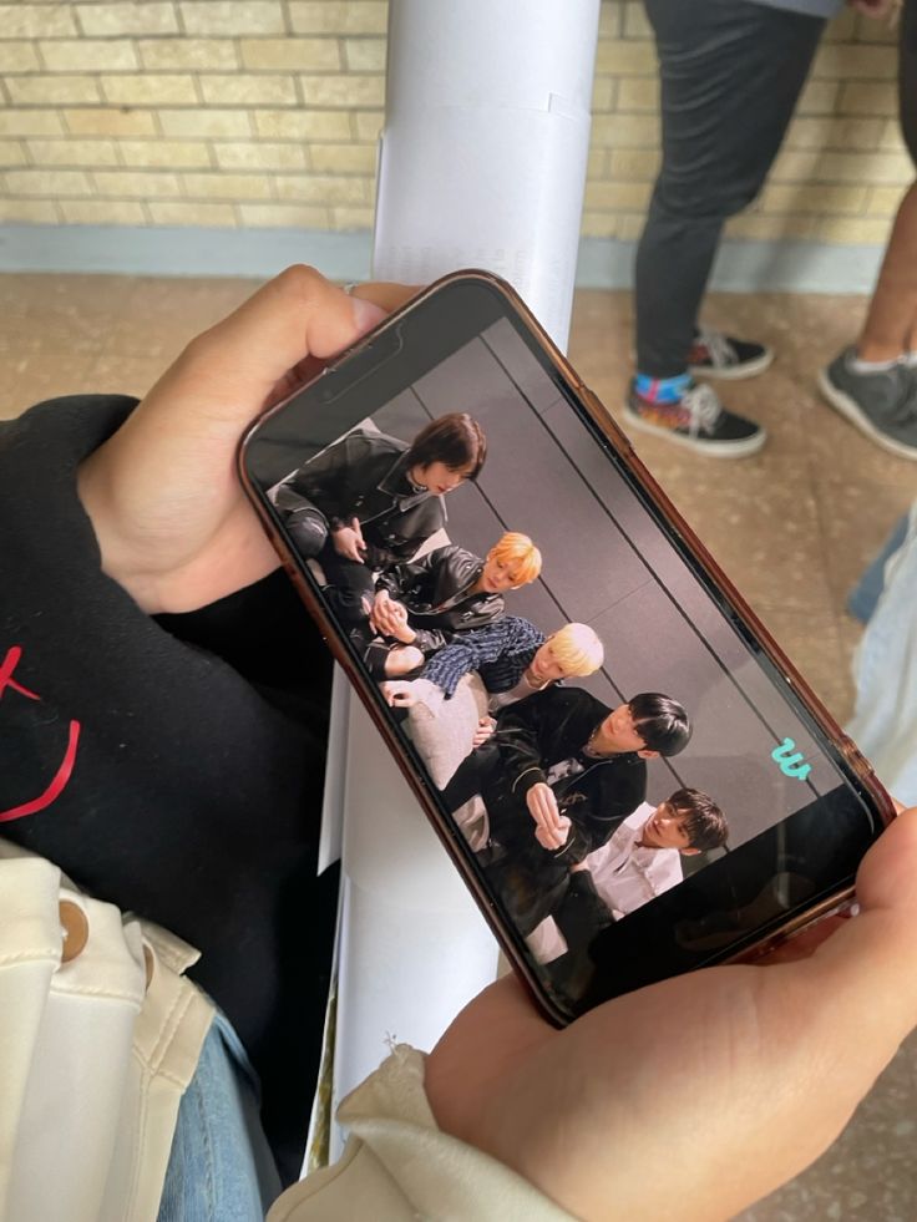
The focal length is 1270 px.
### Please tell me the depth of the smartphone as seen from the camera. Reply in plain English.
By my estimate, the smartphone is 26.1 centimeters from the camera.

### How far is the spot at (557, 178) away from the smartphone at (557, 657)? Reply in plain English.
The distance from the spot at (557, 178) to the smartphone at (557, 657) is 9.7 centimeters.

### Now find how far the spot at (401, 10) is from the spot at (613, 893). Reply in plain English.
The estimated distance from the spot at (401, 10) to the spot at (613, 893) is 17.7 centimeters.

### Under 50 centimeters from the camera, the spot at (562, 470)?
yes

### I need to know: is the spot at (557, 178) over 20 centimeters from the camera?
yes

